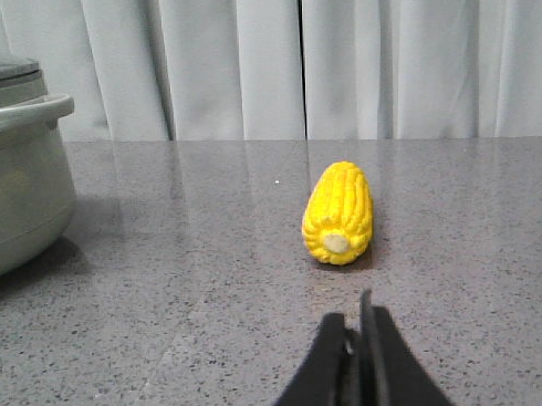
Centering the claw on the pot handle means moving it one hundred ninety-four millimetres to the left and four millimetres up.
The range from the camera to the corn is three hundred seventy-eight millimetres.
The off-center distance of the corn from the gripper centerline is twelve millimetres to the left.
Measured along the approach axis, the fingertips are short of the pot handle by two hundred forty-four millimetres.
